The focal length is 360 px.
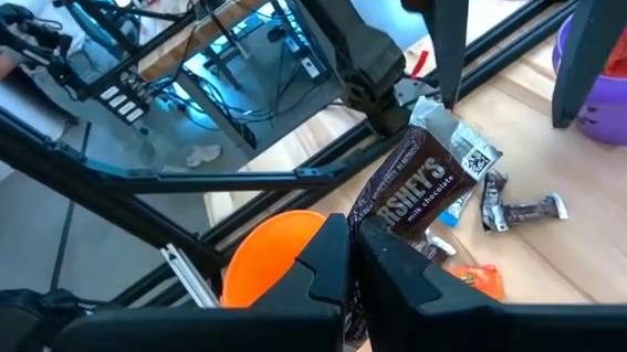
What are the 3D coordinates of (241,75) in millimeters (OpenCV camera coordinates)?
(-483, -681, 2448)

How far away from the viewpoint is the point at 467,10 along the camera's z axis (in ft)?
0.407

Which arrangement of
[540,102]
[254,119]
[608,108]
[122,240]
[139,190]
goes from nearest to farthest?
[608,108], [139,190], [540,102], [254,119], [122,240]

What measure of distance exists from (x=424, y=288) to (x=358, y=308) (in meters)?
0.042

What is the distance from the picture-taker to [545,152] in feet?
1.426

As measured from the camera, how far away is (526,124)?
0.470 meters

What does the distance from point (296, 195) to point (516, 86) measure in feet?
1.202

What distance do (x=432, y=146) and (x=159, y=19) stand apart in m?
1.743

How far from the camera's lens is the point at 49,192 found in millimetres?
3317

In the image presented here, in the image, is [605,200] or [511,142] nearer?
[605,200]

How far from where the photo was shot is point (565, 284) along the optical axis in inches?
13.72

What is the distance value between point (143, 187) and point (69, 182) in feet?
0.245

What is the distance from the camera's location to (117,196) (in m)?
0.439

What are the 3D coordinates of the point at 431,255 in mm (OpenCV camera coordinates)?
(139, 93, 418)

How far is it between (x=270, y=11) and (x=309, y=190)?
2.188m

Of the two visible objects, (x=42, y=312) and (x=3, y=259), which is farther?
(x=3, y=259)

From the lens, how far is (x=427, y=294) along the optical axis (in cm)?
6.2

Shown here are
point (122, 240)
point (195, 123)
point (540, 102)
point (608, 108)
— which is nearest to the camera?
point (608, 108)

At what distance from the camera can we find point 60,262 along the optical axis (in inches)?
97.91

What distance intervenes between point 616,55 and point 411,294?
0.497 m

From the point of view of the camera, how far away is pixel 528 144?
0.453 metres

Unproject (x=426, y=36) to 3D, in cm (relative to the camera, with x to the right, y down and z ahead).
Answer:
(21.5, -26.5, 67.5)

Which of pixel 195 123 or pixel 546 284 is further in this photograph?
pixel 195 123
